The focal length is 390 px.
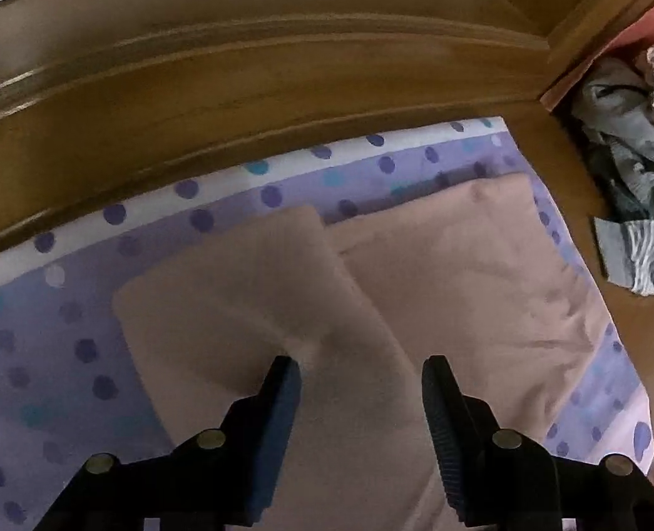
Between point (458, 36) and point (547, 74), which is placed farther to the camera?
point (547, 74)

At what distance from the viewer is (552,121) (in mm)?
414

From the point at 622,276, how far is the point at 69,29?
509 mm

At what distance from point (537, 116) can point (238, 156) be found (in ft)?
1.22

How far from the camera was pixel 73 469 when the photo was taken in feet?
0.44

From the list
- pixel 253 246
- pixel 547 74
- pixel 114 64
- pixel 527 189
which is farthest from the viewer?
pixel 547 74

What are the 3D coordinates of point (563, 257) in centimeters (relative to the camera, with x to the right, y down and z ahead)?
(20.8, -0.7, 29.6)

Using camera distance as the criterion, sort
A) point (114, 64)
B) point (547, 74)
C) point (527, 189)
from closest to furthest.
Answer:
point (114, 64) → point (527, 189) → point (547, 74)

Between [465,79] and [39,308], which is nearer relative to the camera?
[39,308]

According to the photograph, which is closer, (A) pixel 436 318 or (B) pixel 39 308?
(B) pixel 39 308

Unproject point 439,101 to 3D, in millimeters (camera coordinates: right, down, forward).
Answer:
(99, -150, 317)

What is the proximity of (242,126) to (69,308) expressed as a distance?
0.478ft

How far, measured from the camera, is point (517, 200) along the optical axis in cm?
27.3

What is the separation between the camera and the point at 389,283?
220 mm

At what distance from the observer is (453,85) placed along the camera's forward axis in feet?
1.00

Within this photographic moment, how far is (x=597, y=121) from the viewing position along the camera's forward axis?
359 mm

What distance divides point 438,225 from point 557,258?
118mm

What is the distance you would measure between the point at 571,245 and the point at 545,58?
0.687ft

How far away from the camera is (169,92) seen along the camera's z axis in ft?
0.55

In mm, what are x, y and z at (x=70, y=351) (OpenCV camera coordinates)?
(-126, 41, 155)

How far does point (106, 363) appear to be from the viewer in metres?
0.16

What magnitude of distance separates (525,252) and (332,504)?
0.717 feet

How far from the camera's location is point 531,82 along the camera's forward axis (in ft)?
1.20
